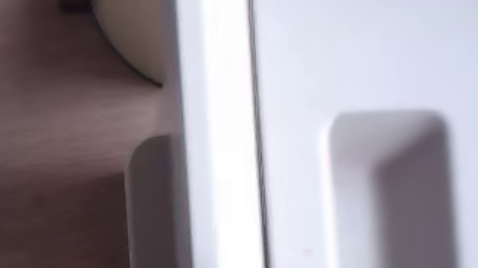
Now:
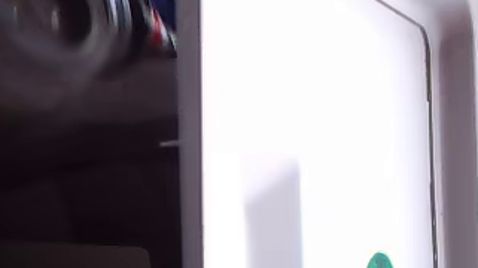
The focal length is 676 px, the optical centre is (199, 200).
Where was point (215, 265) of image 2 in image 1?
moved
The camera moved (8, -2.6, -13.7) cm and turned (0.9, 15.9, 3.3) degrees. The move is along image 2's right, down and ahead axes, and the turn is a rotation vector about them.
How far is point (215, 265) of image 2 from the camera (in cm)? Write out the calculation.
In image 1: it moved, so can't triangulate
Estimated depth ≈ 11.7 cm
